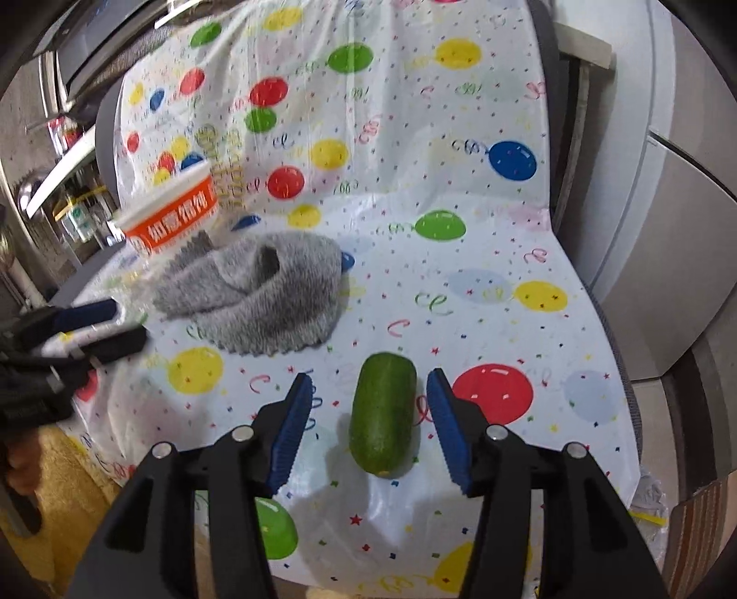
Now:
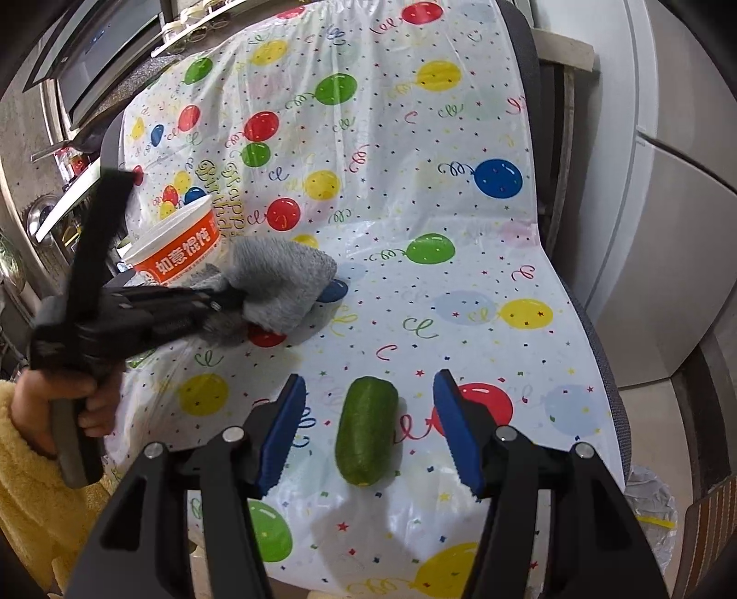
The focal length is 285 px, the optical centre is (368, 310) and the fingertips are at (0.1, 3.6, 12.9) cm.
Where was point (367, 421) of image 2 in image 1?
[389, 401]
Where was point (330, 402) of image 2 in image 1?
[338, 381]
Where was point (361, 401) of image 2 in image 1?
[382, 379]
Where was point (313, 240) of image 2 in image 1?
[317, 211]
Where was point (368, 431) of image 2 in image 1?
[389, 412]
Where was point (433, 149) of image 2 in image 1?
[448, 126]
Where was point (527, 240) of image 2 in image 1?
[538, 225]
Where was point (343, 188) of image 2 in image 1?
[351, 158]
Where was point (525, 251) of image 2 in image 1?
[536, 235]
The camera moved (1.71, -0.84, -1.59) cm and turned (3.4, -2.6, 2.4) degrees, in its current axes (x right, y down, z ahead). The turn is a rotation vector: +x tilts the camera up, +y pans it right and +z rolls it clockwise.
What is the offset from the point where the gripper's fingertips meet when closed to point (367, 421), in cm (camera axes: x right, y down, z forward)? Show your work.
Match in image 1: (389, 401)
Lens distortion: small
Corrected for the turn = (389, 401) rotated by (-3.4, 2.6, -2.4) degrees = (407, 419)
Parallax in x = 407 - 367 = 40 px
Pixels from centre = 407 - 368 = 39 px
Depth = (focal length * move right - pixels from centre * move ahead) / parallax = (285 * 1.71 - 39 * (-1.59)) / 40 = (487.35 - (-62.01)) / 40 = 549.36 / 40 = 13.7 cm
Right of the camera ~ 0.0 cm
Down from the camera ~ 5.6 cm
From the fingertips = (right, down, depth) - fingertips = (0.0, 5.6, 13.7) - (0.1, 3.6, 12.9) = (-0.1, 2.0, 0.8) cm
Between the fingers? no
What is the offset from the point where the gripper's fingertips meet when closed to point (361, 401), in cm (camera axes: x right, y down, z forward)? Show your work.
Match in image 1: (382, 379)
Lens distortion: small
Corrected for the turn = (382, 379) rotated by (-3.4, 2.6, -2.4) degrees = (399, 397)
Parallax in x = 399 - 361 = 38 px
Pixels from centre = 399 - 368 = 31 px
Depth = (focal length * move right - pixels from centre * move ahead) / parallax = (285 * 1.71 - 31 * (-1.59)) / 38 = (487.35 - (-49.29)) / 38 = 536.64 / 38 = 14.1 cm
Right of the camera ~ -0.4 cm
Down from the camera ~ 4.7 cm
From the fingertips = (right, down, depth) - fingertips = (-0.4, 4.7, 14.1) - (0.1, 3.6, 12.9) = (-0.5, 1.1, 1.2) cm
Between the fingers? maybe
